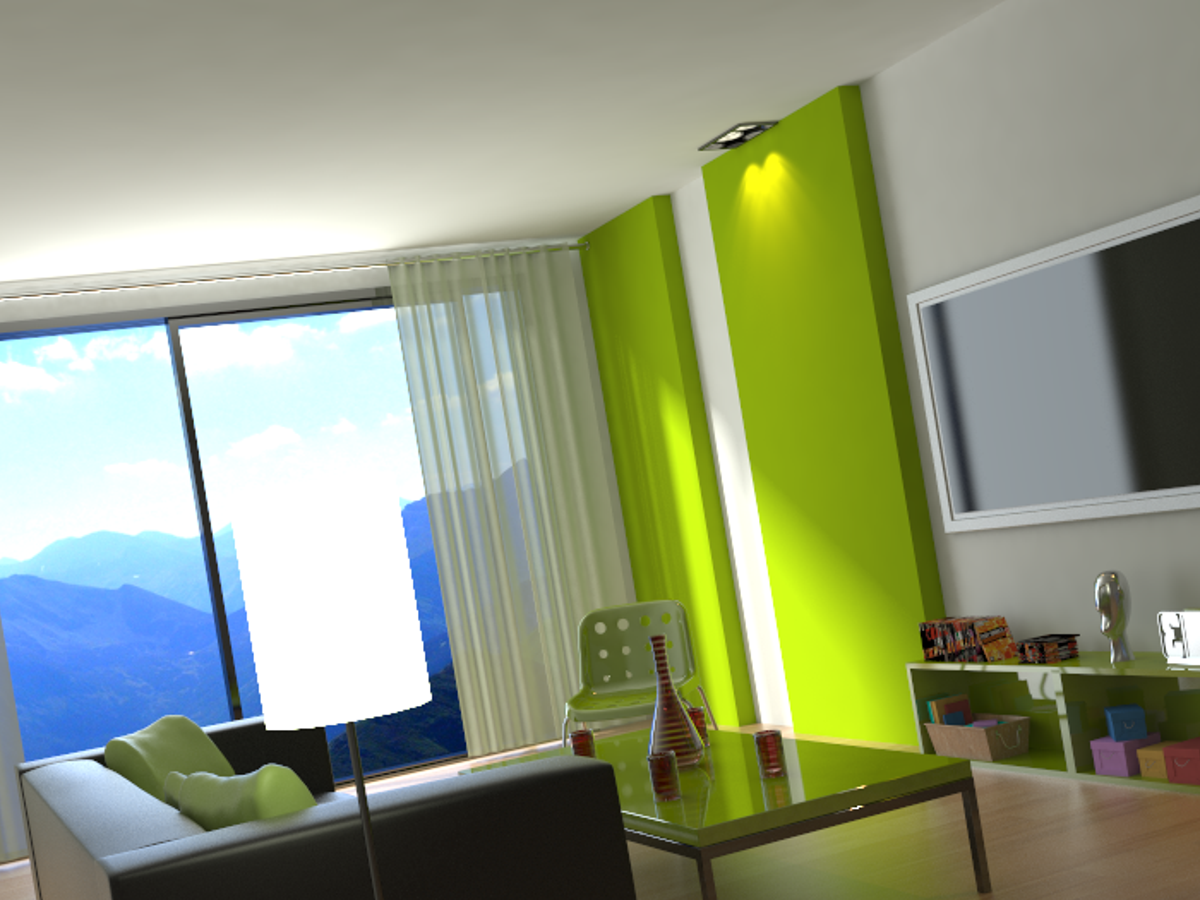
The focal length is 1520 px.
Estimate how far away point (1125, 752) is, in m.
4.905
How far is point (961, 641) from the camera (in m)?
5.558
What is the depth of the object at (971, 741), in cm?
565.0
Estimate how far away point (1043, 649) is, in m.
5.214
